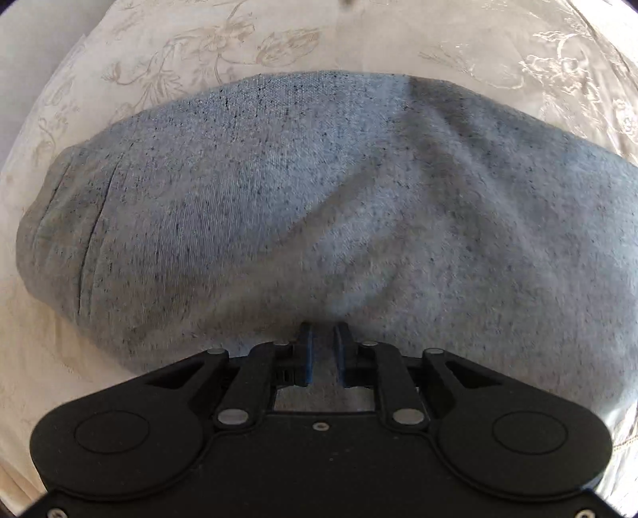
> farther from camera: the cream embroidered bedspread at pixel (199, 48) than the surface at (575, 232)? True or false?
True.
